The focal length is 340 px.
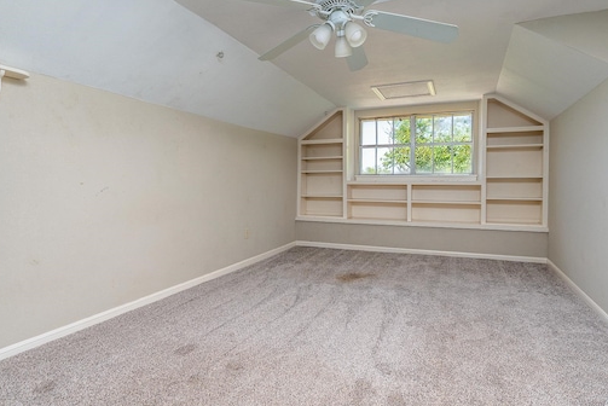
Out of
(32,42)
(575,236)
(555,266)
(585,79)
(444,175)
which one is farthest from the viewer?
(444,175)

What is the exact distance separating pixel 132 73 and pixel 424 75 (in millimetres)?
2879

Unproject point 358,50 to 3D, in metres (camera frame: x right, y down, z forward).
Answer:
(0.36, -1.00, 2.15)

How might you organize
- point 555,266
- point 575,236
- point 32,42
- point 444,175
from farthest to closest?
point 444,175 > point 555,266 > point 575,236 > point 32,42

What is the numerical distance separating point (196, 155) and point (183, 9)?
4.89ft

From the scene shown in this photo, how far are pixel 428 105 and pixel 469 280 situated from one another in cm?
266

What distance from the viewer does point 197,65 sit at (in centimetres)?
288

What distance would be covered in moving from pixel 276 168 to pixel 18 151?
318cm

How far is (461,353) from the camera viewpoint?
209 centimetres

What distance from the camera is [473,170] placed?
4788 millimetres

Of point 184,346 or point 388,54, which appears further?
point 388,54

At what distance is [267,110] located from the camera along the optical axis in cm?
420

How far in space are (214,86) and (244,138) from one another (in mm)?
1071

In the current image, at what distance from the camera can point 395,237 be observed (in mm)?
5065

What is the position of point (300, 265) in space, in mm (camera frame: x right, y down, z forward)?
(-37, 785, 4354)

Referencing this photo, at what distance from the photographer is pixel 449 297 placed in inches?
121

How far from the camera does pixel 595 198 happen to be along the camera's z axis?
2639 millimetres

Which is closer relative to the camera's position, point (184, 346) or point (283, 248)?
point (184, 346)

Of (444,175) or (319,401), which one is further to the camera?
(444,175)

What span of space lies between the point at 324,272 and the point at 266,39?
8.43 ft

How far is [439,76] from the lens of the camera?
12.0 feet

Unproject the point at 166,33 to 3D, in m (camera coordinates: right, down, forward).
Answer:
(-0.99, -1.23, 2.42)

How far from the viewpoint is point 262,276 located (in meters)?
3.88
